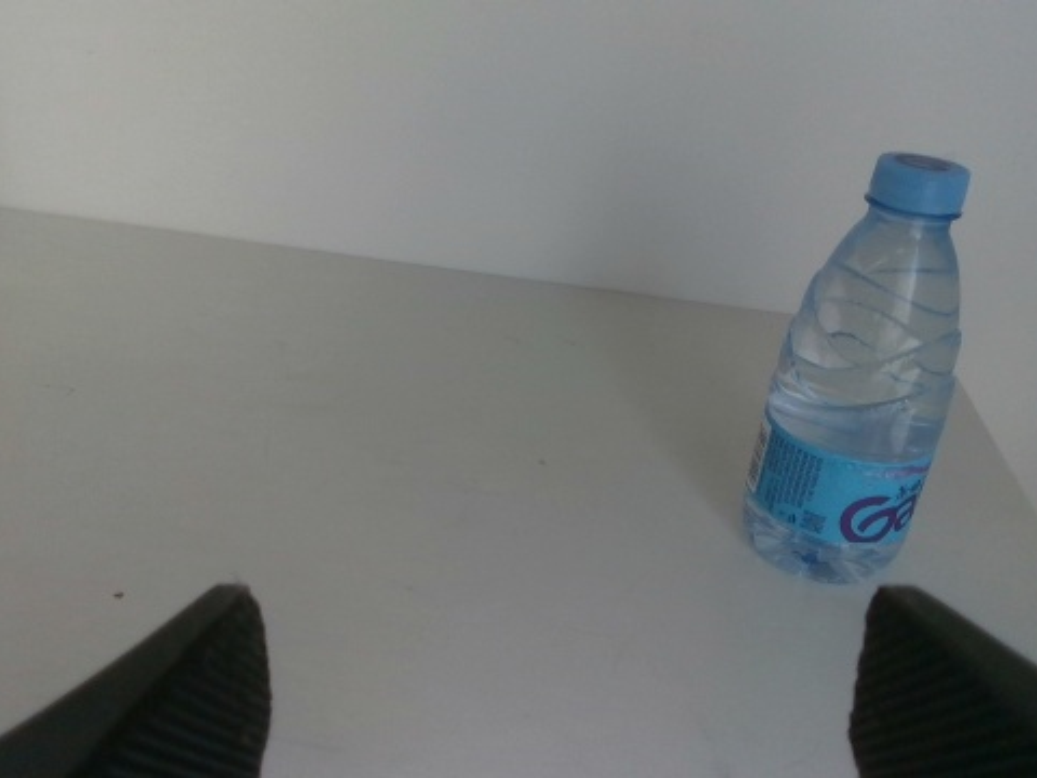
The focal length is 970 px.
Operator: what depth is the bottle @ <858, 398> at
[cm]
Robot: 34.8
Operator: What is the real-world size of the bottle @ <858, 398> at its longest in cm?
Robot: 16.1
